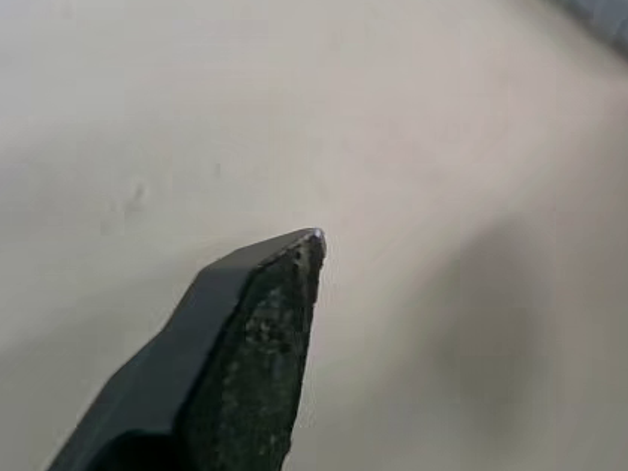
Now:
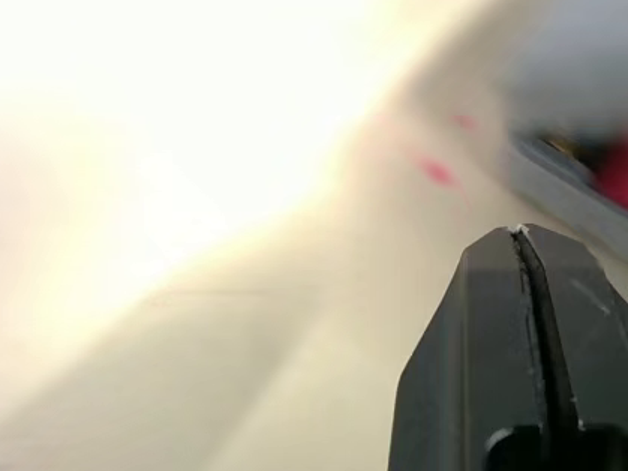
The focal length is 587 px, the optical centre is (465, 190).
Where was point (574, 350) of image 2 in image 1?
on the gripper
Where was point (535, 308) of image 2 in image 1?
on the gripper
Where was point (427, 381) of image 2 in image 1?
on the gripper
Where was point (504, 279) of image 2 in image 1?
on the gripper
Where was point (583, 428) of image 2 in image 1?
on the gripper
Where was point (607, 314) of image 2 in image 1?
on the gripper
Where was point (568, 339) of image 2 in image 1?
on the gripper
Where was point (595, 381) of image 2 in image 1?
on the gripper
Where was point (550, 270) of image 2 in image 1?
on the gripper
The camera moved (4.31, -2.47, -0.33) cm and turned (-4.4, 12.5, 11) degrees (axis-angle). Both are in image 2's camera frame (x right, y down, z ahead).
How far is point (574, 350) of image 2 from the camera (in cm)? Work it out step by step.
In image 1: it moves with the camera, so can't triangulate
Estimated depth ≈ 6.3 cm
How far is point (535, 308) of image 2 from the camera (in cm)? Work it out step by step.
In image 1: it moves with the camera, so can't triangulate
Estimated depth ≈ 7.0 cm
